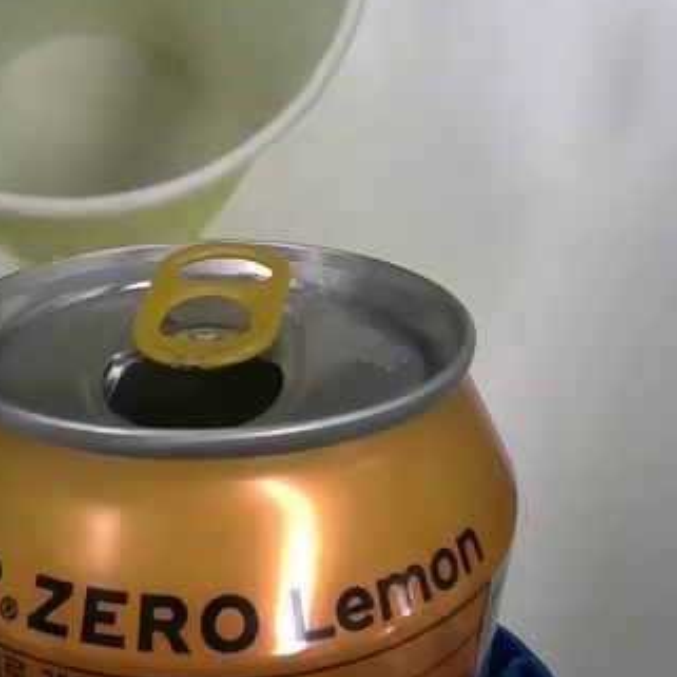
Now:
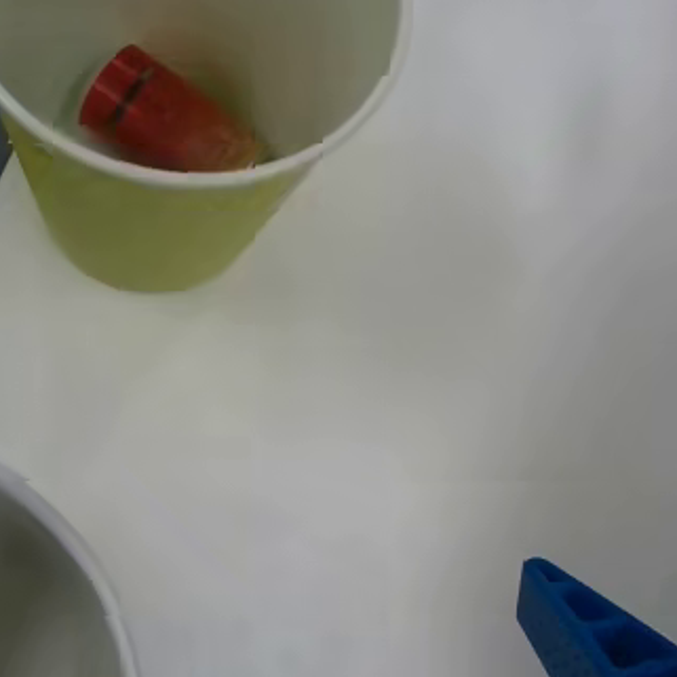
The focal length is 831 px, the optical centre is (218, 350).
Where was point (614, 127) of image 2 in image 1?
[653, 67]
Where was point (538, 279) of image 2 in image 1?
[551, 254]
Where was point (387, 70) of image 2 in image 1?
[328, 44]
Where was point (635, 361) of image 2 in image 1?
[661, 350]
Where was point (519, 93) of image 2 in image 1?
[540, 27]
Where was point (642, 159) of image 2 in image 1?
out of view
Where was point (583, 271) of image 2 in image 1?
[605, 243]
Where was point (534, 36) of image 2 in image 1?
out of view
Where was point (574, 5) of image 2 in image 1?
out of view
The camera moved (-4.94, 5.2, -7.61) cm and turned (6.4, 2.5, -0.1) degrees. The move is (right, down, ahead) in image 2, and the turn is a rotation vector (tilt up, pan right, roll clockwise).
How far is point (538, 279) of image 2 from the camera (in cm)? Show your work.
Match in image 1: (551, 254)
Lens distortion: small
Without the rotation = (551, 254) rotated by (-6.4, -2.5, 0.1) degrees = (508, 349)
Shift in y = 349 − 279 = 70 px
Pixels from centre = 349 − 350 = -1 px
Depth = (focal length × move down − pixels from centre × move ahead) ÷ shift = (831 × 5.2 − (-1) × (-7.61)) ÷ 70 = (4321.2 − 7.61) ÷ 70 = 4313.59 ÷ 70 = 61.6 cm
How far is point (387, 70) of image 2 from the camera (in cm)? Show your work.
Match in image 1: (328, 44)
Lens distortion: small
Without the rotation = (328, 44) rotated by (-6.4, -2.5, 0.1) degrees = (289, 147)
Shift in x = 289 − 387 = -98 px
Pixels from centre = 289 − 218 = 71 px
Depth = (focal length × move right − pixels from centre × move ahead) ÷ shift = (831 × (-4.94) − 71 × (-7.61)) ÷ (-98) = (-4105.14 − (-540.31)) ÷ (-98) = -3564.83 ÷ (-98) = 36.4 cm
